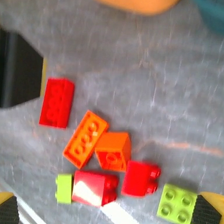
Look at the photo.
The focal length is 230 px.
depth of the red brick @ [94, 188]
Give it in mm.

Roughly 243mm.

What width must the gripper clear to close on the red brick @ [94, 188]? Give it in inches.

Roughly 1.4in.

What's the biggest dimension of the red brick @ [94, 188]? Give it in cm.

Roughly 4.9cm.

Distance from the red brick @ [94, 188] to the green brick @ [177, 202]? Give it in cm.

Roughly 8.4cm.

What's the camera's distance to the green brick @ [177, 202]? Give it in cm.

Roughly 21.7cm.

